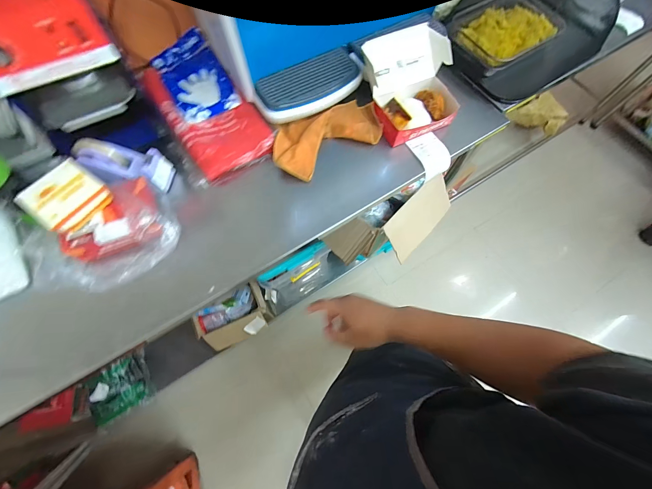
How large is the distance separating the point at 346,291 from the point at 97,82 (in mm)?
1284

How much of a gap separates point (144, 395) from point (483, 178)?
5.997 ft

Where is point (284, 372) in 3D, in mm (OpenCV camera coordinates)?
(-183, 569, 1287)

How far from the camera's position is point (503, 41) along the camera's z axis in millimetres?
808

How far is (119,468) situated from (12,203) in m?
1.038

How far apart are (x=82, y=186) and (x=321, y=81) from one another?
545mm

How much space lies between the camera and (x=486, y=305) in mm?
1812

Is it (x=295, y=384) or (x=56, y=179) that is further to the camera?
(x=295, y=384)

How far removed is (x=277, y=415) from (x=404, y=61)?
1.374 m

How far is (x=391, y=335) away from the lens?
1.386 ft

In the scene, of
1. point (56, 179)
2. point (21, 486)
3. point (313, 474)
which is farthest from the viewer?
point (21, 486)

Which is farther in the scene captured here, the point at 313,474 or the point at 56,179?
the point at 56,179

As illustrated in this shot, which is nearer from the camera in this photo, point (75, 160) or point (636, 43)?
point (75, 160)

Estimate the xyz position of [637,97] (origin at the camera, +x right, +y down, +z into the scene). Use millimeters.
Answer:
(1889, -889, 1749)

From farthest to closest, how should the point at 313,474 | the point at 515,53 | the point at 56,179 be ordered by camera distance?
1. the point at 515,53
2. the point at 56,179
3. the point at 313,474

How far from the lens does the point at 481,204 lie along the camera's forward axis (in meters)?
1.565

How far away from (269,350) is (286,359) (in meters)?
0.086

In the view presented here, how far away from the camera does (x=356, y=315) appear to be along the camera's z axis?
17.88 inches

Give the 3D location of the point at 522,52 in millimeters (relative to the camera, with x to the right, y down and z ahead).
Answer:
(552, -540, 812)

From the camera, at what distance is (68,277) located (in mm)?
567

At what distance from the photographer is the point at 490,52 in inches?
31.82

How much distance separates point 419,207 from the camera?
36.17 inches

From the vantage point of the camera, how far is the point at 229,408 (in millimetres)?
1246
